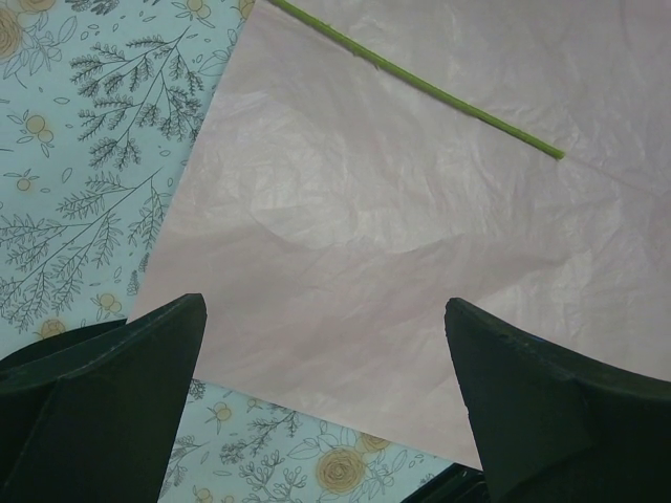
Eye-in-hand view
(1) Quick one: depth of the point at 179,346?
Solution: 12.5 centimeters
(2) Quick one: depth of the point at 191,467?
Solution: 31.1 centimeters
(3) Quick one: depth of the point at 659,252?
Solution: 34.5 centimeters
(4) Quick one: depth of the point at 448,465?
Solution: 33.8 centimeters
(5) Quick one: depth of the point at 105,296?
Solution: 29.4 centimeters
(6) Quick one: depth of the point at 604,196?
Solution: 33.4 centimeters
